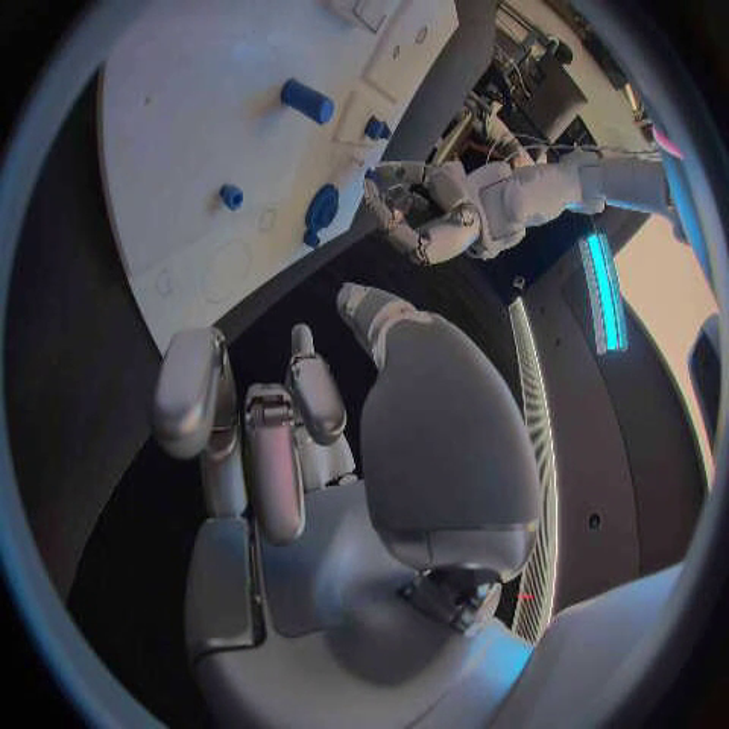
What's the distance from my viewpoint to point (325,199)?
24.0cm
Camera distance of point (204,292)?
16.1cm
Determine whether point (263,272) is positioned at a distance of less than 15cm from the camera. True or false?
false
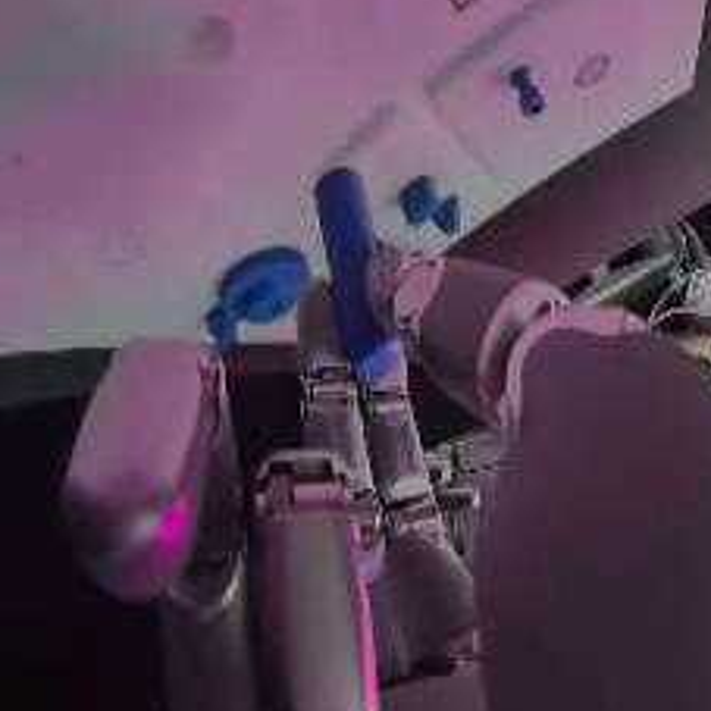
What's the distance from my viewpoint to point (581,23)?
17.2cm
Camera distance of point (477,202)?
31.5cm
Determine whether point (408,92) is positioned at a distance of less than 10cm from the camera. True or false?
false
